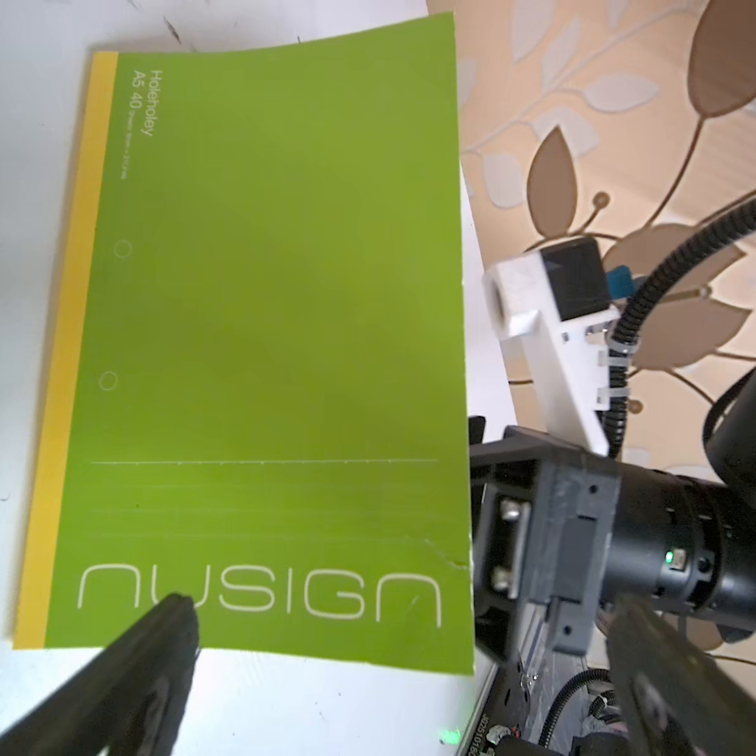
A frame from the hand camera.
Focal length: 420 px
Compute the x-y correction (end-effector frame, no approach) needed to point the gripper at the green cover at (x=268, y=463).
0.044m to the left / 0.003m up.
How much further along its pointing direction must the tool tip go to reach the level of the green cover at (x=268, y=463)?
0.047m.
